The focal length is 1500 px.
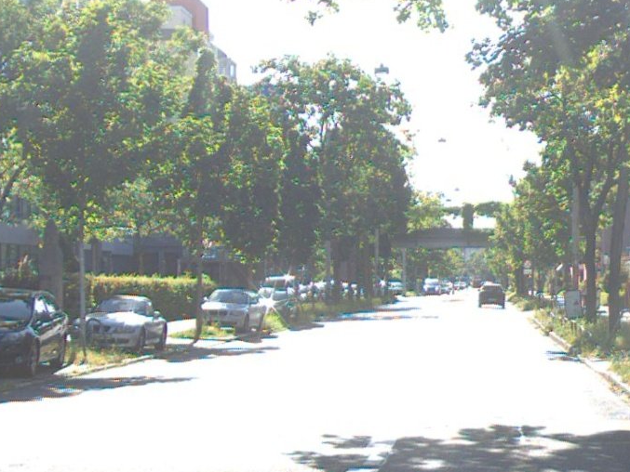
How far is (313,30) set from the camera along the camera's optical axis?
79.7 ft

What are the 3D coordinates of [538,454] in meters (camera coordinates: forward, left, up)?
(13.79, -2.06, -1.94)

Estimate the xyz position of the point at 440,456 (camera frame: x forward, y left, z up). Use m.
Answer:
(13.84, -1.16, -1.95)

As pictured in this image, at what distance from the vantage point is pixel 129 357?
35.5 metres

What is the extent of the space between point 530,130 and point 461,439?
3338cm

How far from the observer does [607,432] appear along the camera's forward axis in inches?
612

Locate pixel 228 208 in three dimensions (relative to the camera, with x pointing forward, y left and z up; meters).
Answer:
(48.16, 2.68, 0.82)

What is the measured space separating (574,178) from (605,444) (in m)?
33.6

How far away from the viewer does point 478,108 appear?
149ft

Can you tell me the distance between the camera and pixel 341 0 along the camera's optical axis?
24.6 meters

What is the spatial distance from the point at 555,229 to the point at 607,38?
39.3 m

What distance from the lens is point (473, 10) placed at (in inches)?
919

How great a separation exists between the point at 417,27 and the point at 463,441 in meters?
11.8

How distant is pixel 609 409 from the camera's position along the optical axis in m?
18.9

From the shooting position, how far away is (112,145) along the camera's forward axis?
1323 inches

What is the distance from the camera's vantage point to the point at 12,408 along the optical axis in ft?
74.1

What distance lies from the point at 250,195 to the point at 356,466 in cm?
4507
